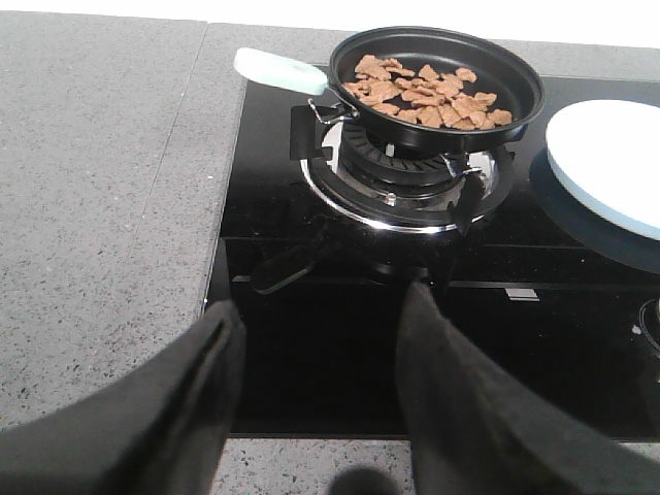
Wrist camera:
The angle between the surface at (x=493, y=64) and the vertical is 32 deg.
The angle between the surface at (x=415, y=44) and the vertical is 31 deg.
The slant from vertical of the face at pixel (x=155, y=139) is 90 deg.
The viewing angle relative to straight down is 43 deg.
